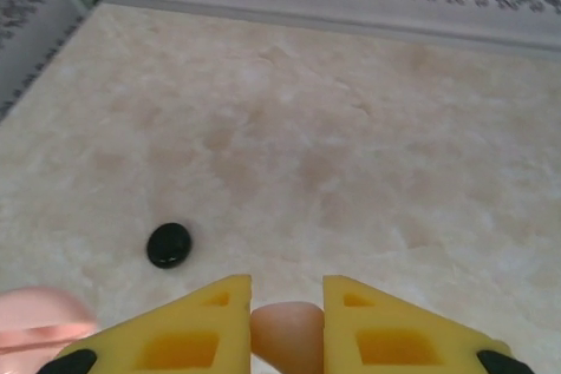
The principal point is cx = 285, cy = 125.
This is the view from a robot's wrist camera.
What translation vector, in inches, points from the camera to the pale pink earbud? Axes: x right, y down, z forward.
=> (0.0, 1.6, 3.4)
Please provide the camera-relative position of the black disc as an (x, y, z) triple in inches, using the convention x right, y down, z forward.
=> (-4.8, 4.9, 18.9)
